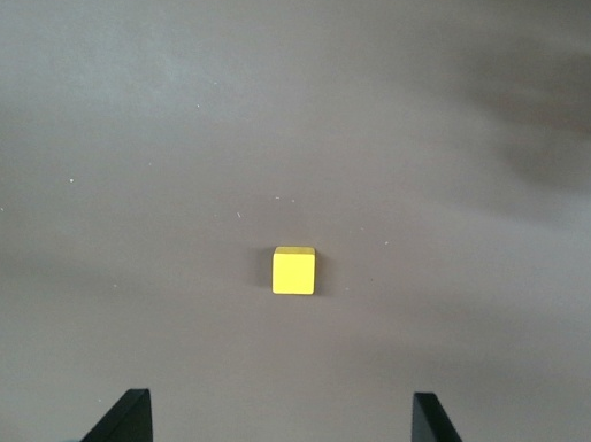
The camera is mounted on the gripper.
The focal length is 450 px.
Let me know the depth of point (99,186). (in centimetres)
Roughly 58.5 centimetres.

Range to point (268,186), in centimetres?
It's about 57.2 centimetres away.

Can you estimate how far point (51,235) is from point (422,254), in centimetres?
approx 48.8 centimetres

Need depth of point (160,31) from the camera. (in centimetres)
Approximately 55.7 centimetres.

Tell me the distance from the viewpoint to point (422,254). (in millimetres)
Approximately 570 millimetres.

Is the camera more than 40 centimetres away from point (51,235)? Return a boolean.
True

